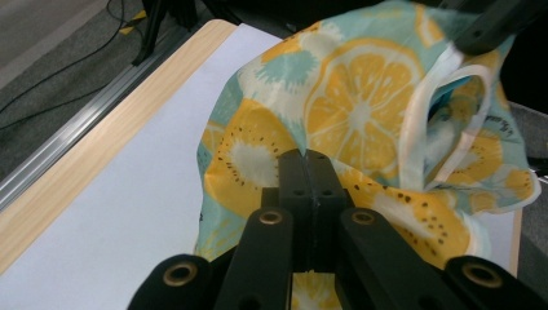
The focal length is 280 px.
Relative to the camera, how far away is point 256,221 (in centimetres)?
7.0

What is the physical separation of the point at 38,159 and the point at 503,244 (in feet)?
4.334

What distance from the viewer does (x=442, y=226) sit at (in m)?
0.090

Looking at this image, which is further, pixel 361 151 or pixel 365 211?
pixel 361 151

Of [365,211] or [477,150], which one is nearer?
[365,211]

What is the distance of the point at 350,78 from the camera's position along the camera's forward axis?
12.6cm

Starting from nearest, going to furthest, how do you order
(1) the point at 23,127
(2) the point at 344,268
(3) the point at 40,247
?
(2) the point at 344,268 → (3) the point at 40,247 → (1) the point at 23,127

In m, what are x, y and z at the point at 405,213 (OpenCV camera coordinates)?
(0.043, 0.019, 0.092)

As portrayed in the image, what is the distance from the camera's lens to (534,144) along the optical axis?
1.271m

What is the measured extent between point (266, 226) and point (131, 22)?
163.4cm

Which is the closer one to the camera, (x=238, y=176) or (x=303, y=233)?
(x=303, y=233)

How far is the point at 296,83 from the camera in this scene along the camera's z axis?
0.116 m

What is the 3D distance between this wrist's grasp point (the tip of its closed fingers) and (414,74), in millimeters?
63

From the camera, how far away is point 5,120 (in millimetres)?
1081

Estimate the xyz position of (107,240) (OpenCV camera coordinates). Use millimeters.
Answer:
(-190, 98, 318)

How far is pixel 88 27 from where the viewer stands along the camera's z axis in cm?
133.8

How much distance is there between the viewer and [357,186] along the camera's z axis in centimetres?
9.9

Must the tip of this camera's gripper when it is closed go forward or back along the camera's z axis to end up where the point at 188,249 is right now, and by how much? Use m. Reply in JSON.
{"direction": "forward", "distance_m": 0.206}

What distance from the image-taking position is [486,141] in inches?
5.10

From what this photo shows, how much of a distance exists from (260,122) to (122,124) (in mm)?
359

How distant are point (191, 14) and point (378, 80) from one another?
1.446 m

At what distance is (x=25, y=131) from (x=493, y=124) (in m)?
1.418

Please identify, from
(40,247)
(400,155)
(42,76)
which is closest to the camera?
(400,155)

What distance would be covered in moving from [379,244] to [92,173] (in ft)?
1.296

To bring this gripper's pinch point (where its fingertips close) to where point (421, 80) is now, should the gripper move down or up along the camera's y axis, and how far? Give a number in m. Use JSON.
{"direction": "up", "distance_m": 0.037}

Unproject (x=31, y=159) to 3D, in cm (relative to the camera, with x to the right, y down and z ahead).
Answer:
(-87.3, 1.5, 100.1)

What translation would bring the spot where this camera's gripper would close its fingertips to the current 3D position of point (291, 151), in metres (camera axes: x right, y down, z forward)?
(-0.003, -0.009, 0.000)
